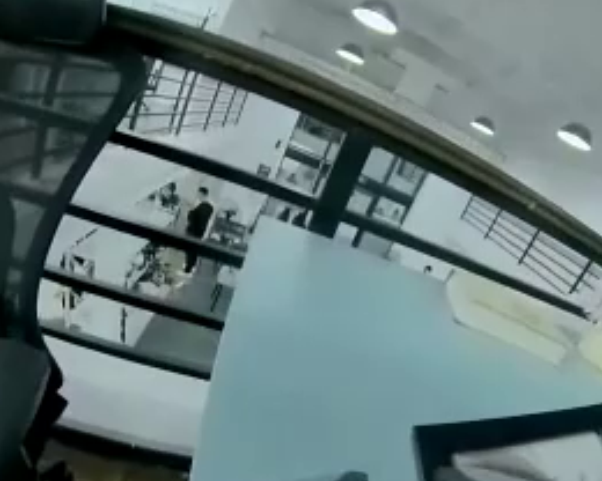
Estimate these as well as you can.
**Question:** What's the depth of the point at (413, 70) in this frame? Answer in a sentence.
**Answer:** The photo places the point at (413, 70) at a depth of 574.3 cm.

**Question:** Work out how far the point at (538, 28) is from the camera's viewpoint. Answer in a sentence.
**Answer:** In camera coordinates, the point at (538, 28) has a depth of 329.3 cm.

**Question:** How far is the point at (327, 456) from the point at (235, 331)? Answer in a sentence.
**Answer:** Going straight from the point at (327, 456) to the point at (235, 331) covers 13.6 cm.

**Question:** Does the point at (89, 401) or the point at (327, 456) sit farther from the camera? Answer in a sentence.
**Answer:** Comparing the point at (89, 401) with the point at (327, 456), the object at greater depth is the point at (89, 401).

